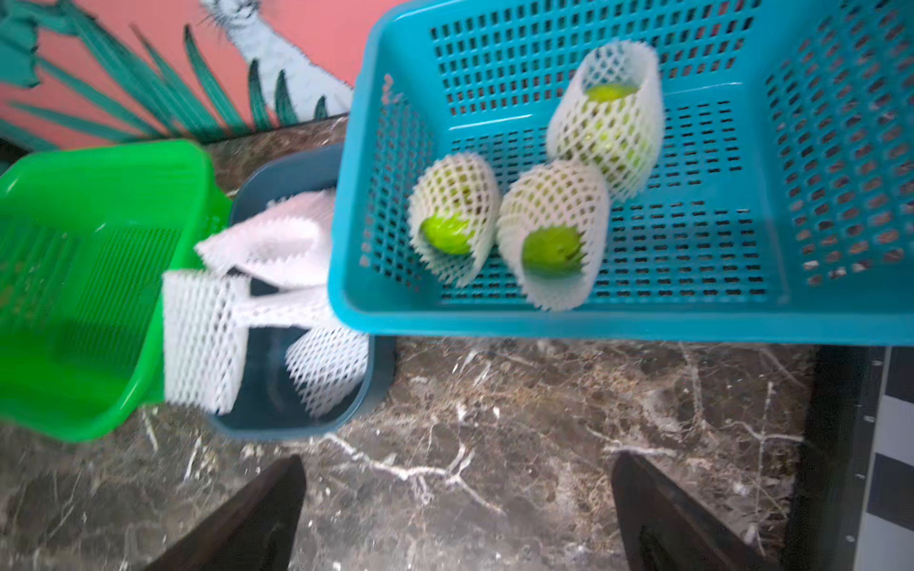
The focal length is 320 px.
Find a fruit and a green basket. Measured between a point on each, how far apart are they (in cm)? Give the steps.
Fruit: pixel (553, 246), depth ≈ 20.9 cm
Green basket: pixel (106, 215), depth ≈ 44.6 cm
Difference across the image ≈ 55.4 cm
Depth difference = 44.6 - 20.9 = 23.7 cm
Straight-line distance = sqrt(difference across the image^2 + depth difference^2) = sqrt(55.4^2 + 23.7^2) = 60.3 cm
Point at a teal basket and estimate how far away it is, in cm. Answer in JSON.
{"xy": [760, 242], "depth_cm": 24.9}
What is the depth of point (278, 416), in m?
0.292
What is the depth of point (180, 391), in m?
0.254
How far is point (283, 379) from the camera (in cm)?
31.5
